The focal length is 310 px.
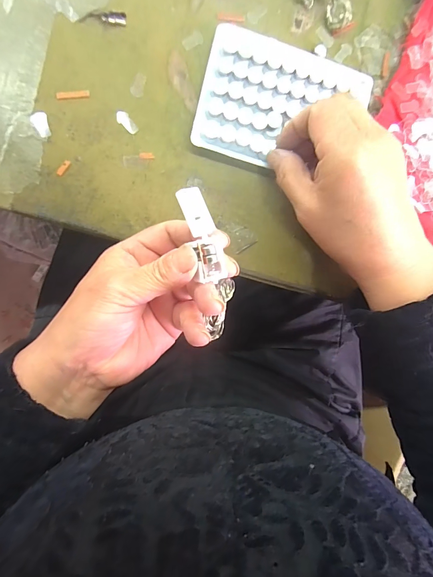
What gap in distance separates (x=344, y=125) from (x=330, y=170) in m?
0.03

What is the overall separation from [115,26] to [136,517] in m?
0.30

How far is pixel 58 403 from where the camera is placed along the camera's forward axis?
197 mm

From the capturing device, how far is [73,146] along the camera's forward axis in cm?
22.3

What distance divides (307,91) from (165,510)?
0.929ft

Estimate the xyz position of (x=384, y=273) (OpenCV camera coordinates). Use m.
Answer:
(0.105, -0.010, 0.195)

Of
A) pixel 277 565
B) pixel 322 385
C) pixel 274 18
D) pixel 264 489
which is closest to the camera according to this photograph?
pixel 277 565

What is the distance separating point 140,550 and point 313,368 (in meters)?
0.28

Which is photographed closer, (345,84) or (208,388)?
(345,84)

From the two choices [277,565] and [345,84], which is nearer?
[277,565]

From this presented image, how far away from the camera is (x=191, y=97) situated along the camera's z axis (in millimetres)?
238

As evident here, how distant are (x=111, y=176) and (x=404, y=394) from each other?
27.0 cm

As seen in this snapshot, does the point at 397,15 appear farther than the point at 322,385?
No

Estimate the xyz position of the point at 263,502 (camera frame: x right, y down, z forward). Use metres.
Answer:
(0.021, 0.096, 0.140)

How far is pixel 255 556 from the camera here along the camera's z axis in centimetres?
12.4

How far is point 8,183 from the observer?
21.5 centimetres

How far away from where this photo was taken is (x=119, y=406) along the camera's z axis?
0.997 ft

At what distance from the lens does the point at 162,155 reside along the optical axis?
9.27 inches

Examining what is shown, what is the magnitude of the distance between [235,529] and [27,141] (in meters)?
0.26

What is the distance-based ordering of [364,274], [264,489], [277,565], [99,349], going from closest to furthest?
[277,565], [264,489], [99,349], [364,274]

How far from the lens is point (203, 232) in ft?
0.61

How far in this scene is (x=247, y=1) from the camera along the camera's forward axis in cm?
24.3

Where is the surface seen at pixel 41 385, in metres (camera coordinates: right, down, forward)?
(-0.104, 0.058, 0.187)
